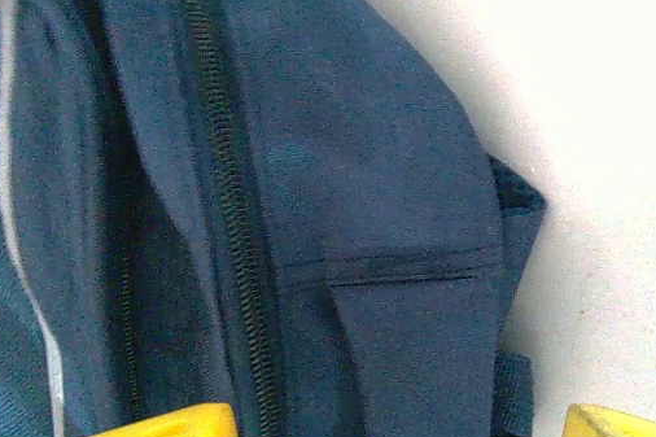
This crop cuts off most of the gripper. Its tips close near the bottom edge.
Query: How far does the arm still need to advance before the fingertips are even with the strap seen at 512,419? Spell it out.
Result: five centimetres
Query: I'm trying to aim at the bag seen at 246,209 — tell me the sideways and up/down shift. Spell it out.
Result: four centimetres left; three centimetres up
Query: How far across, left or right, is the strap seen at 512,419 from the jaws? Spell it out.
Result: four centimetres right
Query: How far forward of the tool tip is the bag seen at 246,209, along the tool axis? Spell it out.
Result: four centimetres
